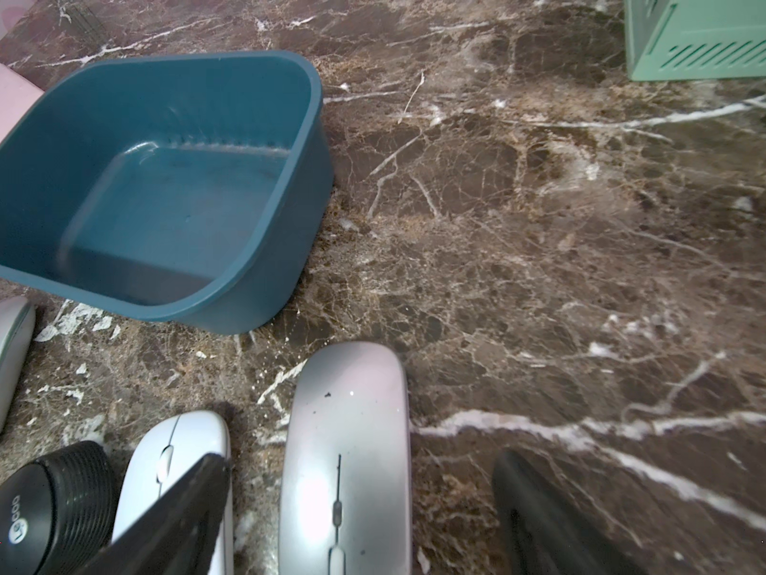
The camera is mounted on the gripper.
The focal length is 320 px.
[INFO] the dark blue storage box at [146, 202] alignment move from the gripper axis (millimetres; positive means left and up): [+177, +28]
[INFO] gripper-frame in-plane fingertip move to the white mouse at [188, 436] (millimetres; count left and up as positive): [+87, -49]
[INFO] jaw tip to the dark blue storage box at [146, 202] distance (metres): 0.273
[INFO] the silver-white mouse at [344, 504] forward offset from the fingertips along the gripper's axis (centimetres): 1.9
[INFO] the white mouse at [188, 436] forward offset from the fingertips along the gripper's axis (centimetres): 5.3
